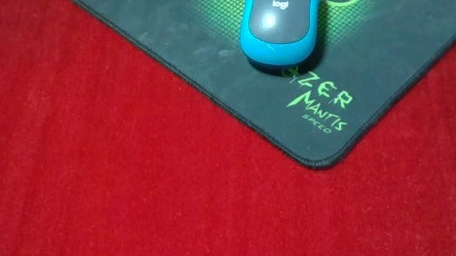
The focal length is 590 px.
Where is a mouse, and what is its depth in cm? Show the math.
Position in the image: (280, 18)
Endpoints: (243, 13), (318, 22)
Apparent size = √((318 - 243)² + (22 - 13)²) = 76 px
True size ≈ 5.4 cm
Distance = focal length · true size / apparent size = 590 · 5.4 / 76 = 41.9 cm
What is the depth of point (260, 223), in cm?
37.9
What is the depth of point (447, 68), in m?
0.436
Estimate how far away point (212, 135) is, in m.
0.414
